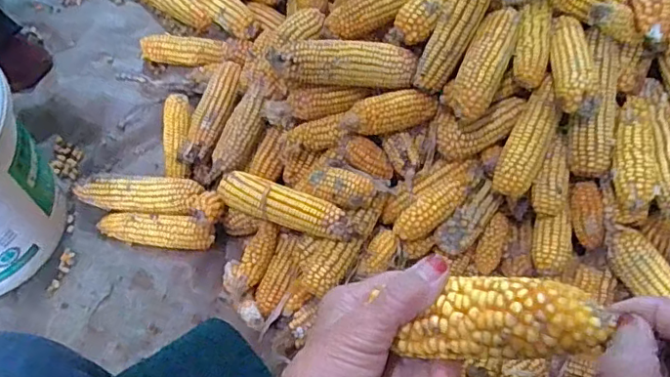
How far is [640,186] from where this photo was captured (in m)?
0.592

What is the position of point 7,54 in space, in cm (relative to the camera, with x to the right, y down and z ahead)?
(-46.0, -18.9, 78.2)

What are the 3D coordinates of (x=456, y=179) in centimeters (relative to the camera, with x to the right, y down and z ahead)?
(14.8, -1.1, 67.9)

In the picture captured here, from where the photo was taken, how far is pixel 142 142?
0.806 metres

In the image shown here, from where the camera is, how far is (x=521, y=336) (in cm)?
25.8

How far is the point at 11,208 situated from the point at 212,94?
0.294 m

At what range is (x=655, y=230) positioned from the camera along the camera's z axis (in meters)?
0.654

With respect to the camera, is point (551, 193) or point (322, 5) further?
point (322, 5)

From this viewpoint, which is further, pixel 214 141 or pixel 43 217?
pixel 214 141

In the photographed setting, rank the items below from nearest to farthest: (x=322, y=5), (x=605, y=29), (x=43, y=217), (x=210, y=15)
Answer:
(x=605, y=29), (x=43, y=217), (x=322, y=5), (x=210, y=15)

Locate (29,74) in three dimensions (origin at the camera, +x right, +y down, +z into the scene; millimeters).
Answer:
(-446, -166, 814)

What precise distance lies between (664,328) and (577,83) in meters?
0.413

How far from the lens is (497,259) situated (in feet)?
2.354

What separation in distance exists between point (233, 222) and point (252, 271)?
7.9cm

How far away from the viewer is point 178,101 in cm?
76.6

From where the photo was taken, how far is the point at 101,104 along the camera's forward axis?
80.1cm

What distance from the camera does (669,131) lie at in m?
0.618

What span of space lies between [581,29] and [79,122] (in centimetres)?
67.7

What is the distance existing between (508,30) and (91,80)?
58.1 cm

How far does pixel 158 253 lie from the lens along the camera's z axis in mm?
748

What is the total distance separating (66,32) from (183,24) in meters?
0.177

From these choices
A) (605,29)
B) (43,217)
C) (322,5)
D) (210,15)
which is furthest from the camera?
(210,15)

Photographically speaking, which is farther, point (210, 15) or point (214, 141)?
point (210, 15)
